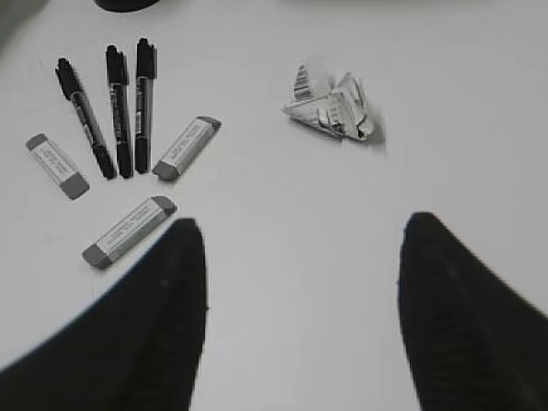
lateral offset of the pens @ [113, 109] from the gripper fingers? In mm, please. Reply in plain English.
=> 135 mm to the left or so.
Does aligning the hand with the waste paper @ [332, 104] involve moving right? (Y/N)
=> Y
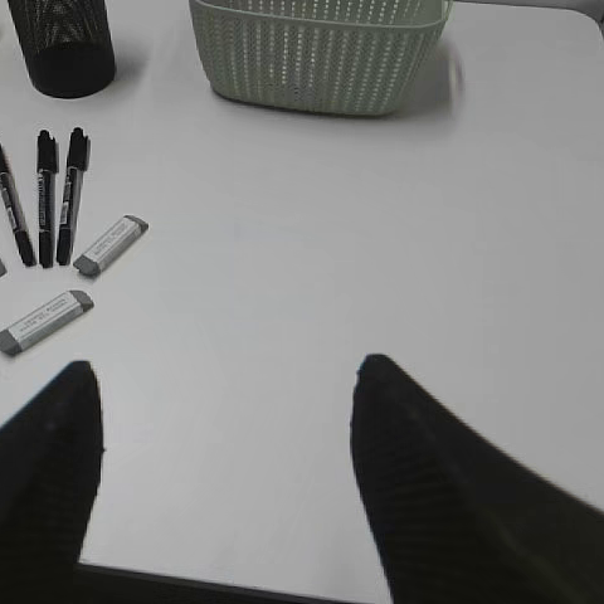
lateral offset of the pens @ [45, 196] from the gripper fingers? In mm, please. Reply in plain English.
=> 126 mm to the left or so.
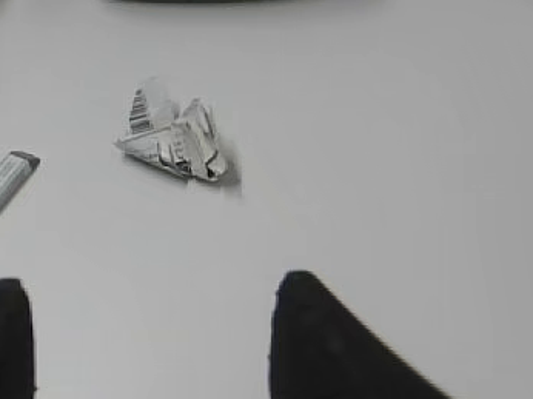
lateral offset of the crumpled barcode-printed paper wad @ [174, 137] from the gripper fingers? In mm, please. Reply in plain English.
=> 18 mm to the right or so.
